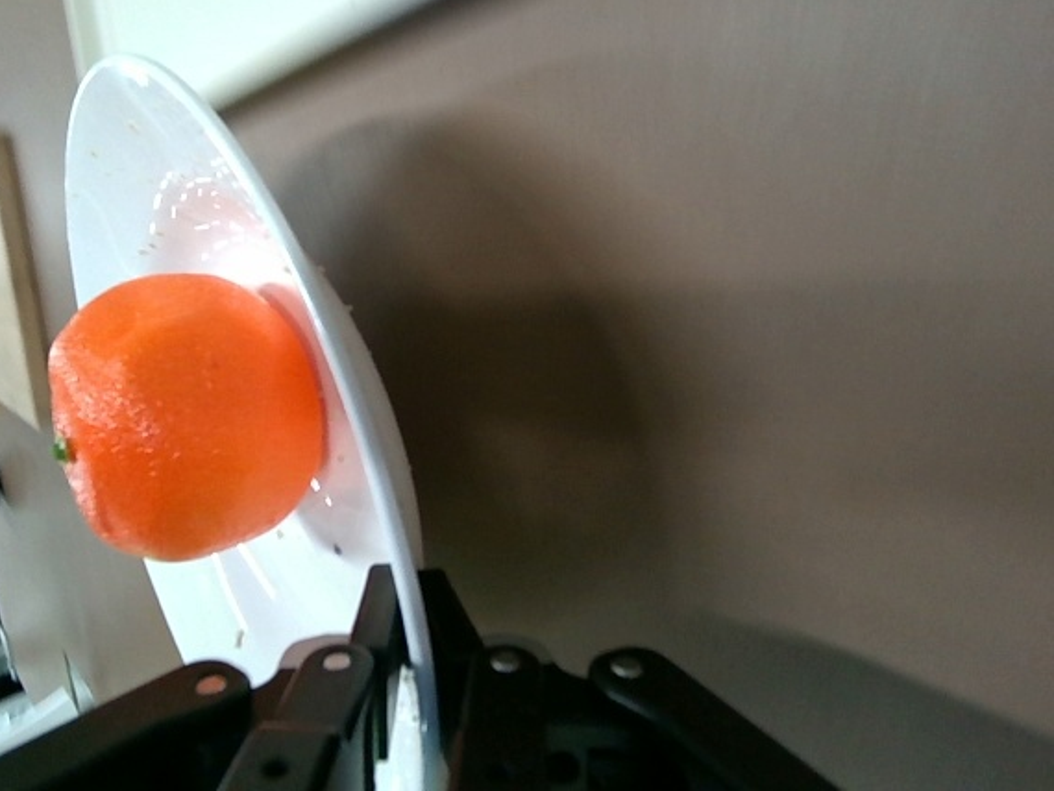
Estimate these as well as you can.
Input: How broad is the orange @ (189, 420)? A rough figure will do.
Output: Best guess: 6 centimetres.
